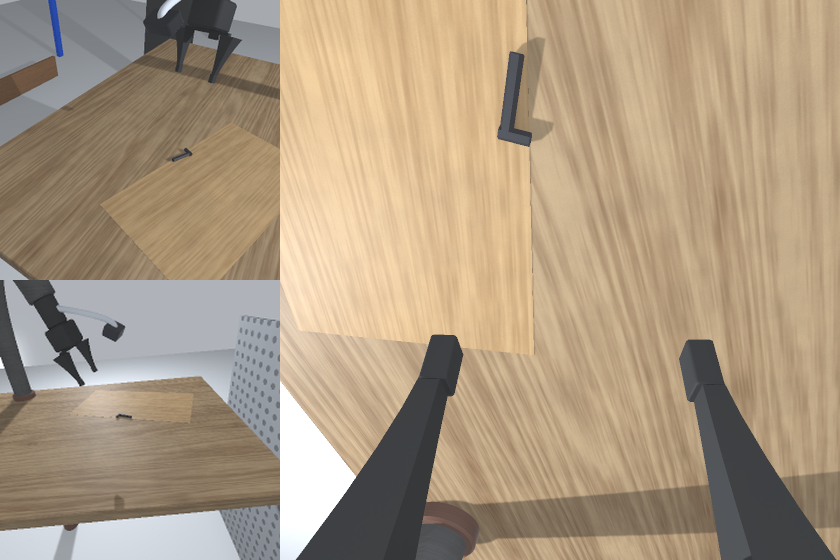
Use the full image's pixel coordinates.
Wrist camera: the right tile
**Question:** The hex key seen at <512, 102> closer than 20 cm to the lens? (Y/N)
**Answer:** N

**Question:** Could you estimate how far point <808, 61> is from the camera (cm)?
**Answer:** 21.6 cm

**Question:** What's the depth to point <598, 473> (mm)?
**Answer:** 409 mm

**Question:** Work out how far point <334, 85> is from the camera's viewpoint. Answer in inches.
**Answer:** 10.1 in

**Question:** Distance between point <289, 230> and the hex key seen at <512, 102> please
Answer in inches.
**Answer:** 8.5 in

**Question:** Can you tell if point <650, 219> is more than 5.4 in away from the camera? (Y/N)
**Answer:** Y

